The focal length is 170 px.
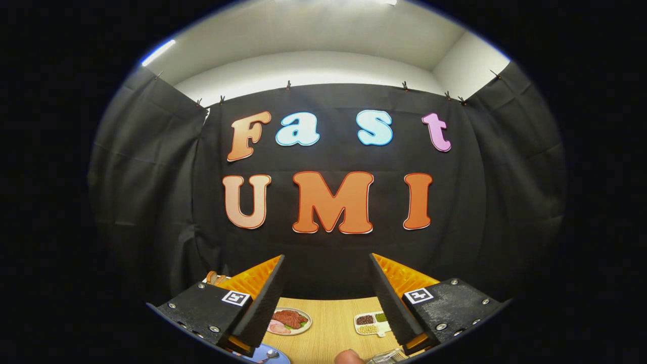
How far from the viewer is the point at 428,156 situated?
2.328 ft

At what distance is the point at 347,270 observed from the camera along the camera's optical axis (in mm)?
689

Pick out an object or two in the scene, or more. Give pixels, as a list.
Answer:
- wire cutlery holder [386, 356]
- person [349, 357]
- blue plate [263, 355]
- wooden table [331, 323]

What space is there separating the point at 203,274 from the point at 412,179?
1.36m

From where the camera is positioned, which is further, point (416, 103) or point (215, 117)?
point (215, 117)

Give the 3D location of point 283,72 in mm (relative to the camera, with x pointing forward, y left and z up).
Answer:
(933, 341, 1029)

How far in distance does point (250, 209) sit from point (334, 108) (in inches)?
29.02

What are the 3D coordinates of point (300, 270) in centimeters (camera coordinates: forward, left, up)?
(70.8, 13.2, -45.4)

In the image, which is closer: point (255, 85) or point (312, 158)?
point (312, 158)

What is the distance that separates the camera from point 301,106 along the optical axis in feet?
2.64

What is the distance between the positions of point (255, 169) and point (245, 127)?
0.31 metres

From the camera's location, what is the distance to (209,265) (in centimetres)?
72.5

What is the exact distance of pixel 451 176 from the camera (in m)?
0.69

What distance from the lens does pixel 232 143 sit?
0.82m

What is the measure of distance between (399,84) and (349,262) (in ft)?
4.29

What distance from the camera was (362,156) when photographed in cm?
73.5

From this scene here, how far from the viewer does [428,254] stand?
662 mm

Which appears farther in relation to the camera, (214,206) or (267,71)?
(267,71)
